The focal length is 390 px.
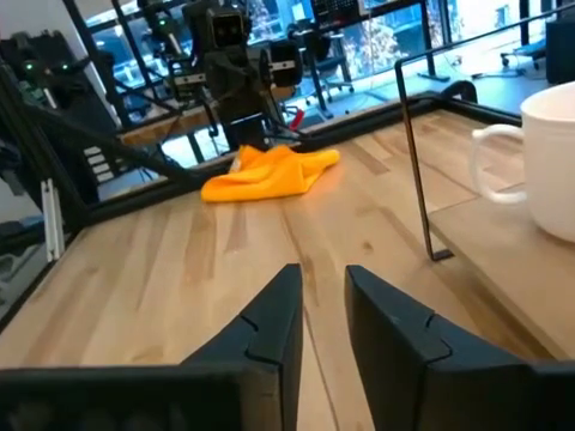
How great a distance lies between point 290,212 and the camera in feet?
1.764

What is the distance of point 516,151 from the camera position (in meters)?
0.502

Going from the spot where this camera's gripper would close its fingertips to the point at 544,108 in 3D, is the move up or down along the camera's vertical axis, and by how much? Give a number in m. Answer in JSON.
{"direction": "up", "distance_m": 0.090}

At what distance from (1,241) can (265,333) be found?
90.0 cm

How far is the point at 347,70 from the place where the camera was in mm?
4585

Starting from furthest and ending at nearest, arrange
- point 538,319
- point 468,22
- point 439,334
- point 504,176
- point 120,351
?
point 468,22
point 504,176
point 120,351
point 538,319
point 439,334

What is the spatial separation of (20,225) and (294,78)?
2.166 ft

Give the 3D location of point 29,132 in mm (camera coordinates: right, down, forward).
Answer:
(-436, -141, 662)

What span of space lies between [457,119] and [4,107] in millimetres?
757

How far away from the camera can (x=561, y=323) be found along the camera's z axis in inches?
8.15

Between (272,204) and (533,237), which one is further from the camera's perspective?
(272,204)

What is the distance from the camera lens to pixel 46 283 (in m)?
0.574

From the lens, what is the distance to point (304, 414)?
0.260 meters

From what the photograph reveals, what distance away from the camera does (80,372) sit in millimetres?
35

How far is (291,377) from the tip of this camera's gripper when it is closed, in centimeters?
3.8

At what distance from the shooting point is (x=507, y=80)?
378.2 centimetres

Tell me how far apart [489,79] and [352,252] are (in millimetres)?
4387

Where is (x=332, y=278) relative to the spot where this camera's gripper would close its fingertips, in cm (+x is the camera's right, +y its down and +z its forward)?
(3.1, 4.3, 27.2)

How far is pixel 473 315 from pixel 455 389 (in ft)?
0.883

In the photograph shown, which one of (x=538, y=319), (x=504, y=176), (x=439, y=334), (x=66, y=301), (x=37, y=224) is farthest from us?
(x=37, y=224)

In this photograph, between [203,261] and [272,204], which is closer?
[203,261]

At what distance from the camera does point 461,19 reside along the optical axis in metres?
4.200

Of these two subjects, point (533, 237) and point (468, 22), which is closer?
point (533, 237)

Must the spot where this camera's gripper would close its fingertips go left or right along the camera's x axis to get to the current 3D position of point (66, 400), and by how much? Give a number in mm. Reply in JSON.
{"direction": "left", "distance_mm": 33}

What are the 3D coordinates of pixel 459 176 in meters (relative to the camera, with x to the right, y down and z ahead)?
(0.217, -0.049, 0.486)

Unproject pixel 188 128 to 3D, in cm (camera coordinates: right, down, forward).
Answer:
(-43.9, -38.6, 173.9)

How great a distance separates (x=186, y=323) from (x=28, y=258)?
0.472m
